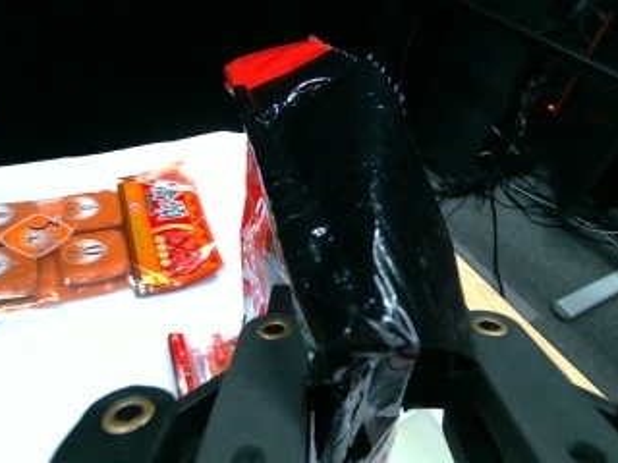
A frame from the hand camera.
| viewer distance to the spot at pixel (427,240) | 73 mm |
| the spot at pixel (522,56) depth from viewpoint | 1359 mm |
| the spot at pixel (609,244) observed depth | 1684 mm |
| deeper of the spot at pixel (485,384) and the spot at pixel (22,168) | the spot at pixel (22,168) |
